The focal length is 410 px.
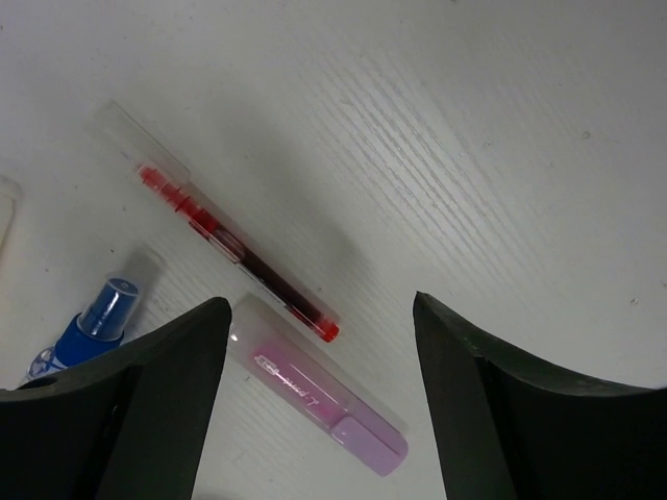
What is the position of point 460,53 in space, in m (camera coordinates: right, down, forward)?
(0.054, -0.086, 0.176)

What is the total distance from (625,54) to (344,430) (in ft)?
0.714

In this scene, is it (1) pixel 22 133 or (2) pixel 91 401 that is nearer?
(2) pixel 91 401

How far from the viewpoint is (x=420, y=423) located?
222 mm

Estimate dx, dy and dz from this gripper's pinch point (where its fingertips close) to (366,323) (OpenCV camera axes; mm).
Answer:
(21, 16, 55)

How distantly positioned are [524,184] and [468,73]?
5.8 cm

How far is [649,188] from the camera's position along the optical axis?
0.650 ft

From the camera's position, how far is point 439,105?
0.181m

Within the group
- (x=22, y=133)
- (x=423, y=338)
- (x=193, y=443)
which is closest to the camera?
(x=193, y=443)

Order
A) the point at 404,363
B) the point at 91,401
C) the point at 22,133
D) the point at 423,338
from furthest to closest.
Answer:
the point at 404,363 > the point at 22,133 > the point at 423,338 > the point at 91,401

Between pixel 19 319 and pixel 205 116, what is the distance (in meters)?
0.130

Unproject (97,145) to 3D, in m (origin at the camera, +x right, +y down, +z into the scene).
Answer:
(-0.101, -0.046, 0.174)

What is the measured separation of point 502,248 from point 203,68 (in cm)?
15.8

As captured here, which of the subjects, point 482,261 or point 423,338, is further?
point 482,261

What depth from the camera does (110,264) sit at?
0.187 meters

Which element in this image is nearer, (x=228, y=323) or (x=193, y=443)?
(x=193, y=443)

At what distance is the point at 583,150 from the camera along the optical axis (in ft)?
0.626

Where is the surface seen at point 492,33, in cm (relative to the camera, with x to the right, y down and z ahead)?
(6.7, -9.4, 17.5)

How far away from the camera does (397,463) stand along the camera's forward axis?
212 mm

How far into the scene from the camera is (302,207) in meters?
0.187

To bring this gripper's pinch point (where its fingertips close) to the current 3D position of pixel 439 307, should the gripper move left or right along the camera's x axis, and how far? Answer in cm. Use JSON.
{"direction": "right", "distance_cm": 3.7}

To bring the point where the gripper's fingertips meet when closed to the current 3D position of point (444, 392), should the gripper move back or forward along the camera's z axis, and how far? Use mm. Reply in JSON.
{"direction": "back", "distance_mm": 41}

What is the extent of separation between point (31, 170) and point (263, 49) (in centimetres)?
11.2

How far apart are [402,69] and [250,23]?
0.216 feet

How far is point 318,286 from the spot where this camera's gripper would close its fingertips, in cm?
4.9

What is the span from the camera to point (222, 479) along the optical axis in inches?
8.73

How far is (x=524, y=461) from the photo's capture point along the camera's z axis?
2.49 inches
